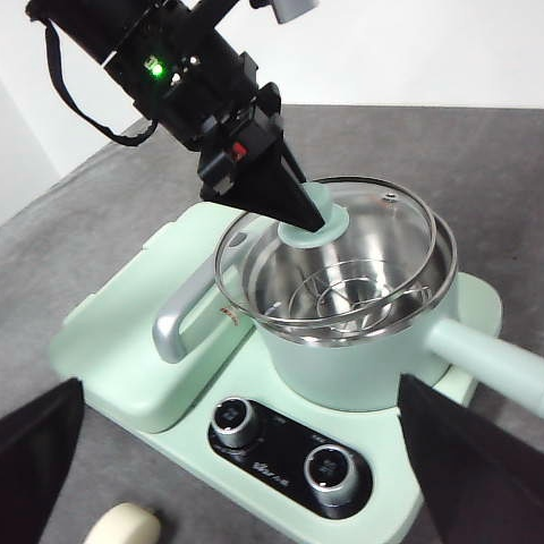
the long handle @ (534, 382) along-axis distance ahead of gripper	14 cm.
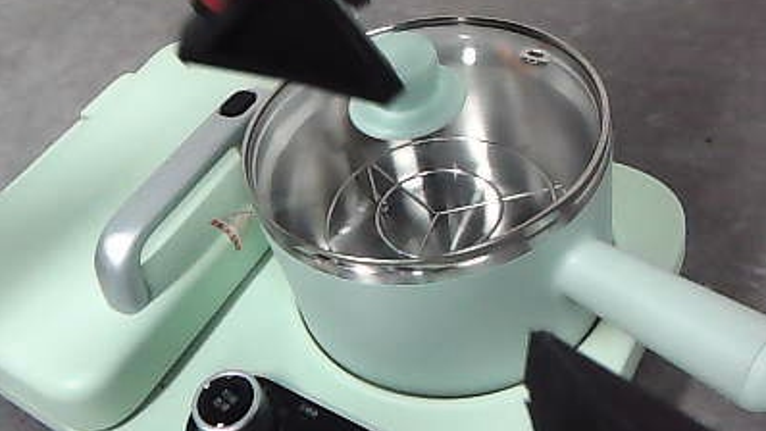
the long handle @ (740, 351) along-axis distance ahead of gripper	14 cm.
